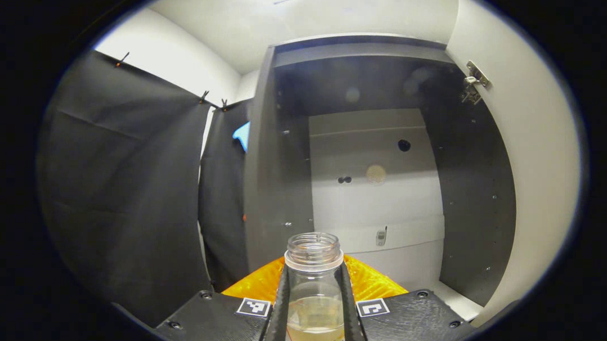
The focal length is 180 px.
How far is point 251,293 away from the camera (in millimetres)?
80

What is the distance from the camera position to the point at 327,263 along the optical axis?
106 mm

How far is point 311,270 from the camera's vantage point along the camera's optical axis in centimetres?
10.1

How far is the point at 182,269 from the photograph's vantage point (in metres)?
0.525

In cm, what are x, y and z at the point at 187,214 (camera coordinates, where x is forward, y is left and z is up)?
(63.9, 50.2, -20.5)

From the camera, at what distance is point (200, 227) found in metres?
0.666

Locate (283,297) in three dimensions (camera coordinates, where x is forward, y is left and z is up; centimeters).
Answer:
(7.9, 1.4, -8.2)

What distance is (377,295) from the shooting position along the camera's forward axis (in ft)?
0.223

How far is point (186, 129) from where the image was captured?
699 mm

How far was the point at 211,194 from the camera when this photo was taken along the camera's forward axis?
0.689m

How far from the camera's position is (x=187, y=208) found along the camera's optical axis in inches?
25.32
